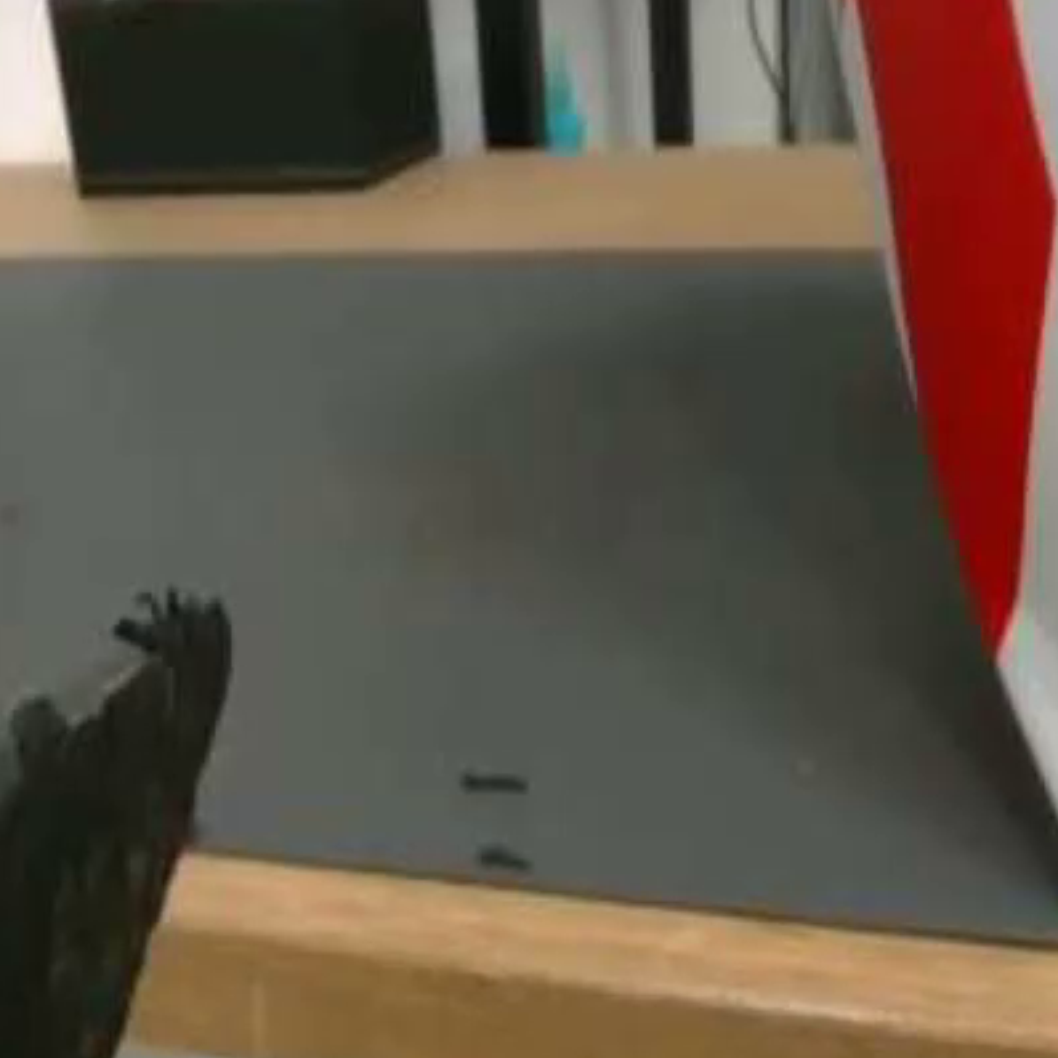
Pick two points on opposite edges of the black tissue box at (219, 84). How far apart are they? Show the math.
True size ≈ 22.9 cm
Opposite edges: (64, 97), (432, 67)
Size in the image = √((432 − 64)² + (97 − 67)²) = 369 px
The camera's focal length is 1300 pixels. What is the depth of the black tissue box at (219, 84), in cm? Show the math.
Depth = focal length × true size / size in the image = 1300 × 22.9 / 369 = 80.7 cm
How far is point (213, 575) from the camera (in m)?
0.369
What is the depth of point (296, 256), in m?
0.650
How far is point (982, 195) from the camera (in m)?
0.220
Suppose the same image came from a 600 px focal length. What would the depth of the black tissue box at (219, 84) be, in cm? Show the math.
Depth = focal length × true size / size in the image = 600 × 22.9 / 369 = 37.2 cm
